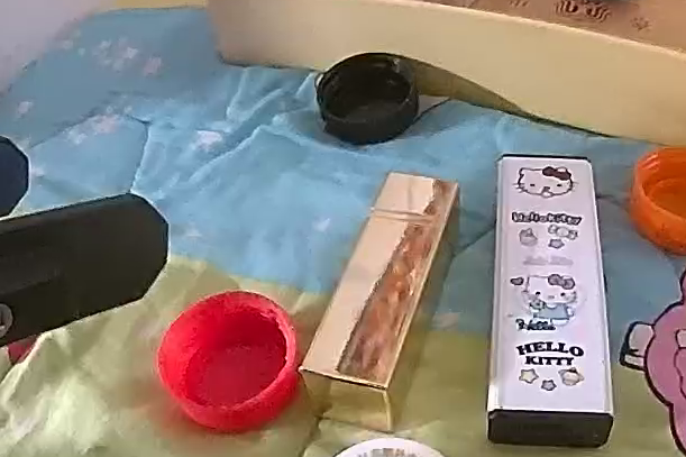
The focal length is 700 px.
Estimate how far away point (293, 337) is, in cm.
14.5
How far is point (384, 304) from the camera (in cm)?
14.1
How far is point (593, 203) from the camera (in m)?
0.16
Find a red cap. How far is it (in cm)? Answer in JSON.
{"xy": [229, 358], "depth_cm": 15.1}
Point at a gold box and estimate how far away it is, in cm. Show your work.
Position in the image: (384, 294)
Endpoints: (339, 281), (430, 313)
Size in pixels = √((430 − 339)² + (313 − 281)²) = 96 px
Physical size ≈ 2.0 cm
Distance from the camera = focal length × physical size ÷ size in pixels = 700 × 2.0 ÷ 96 = 14.6 cm
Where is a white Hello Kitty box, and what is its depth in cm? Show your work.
Position in the image: (549, 300)
Endpoints: (492, 299), (607, 304)
Size in pixels = √((607 − 492)² + (304 − 299)²) = 115 px
Physical size ≈ 2.5 cm
Distance from the camera = focal length × physical size ÷ size in pixels = 700 × 2.5 ÷ 115 = 15.2 cm
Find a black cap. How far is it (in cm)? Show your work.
Position in the image: (367, 94)
Endpoints: (318, 110), (418, 88)
Size in pixels = √((418 − 318)² + (110 − 88)²) = 102 px
Physical size ≈ 3.1 cm
Distance from the camera = focal length × physical size ÷ size in pixels = 700 × 3.1 ÷ 102 = 21.3 cm
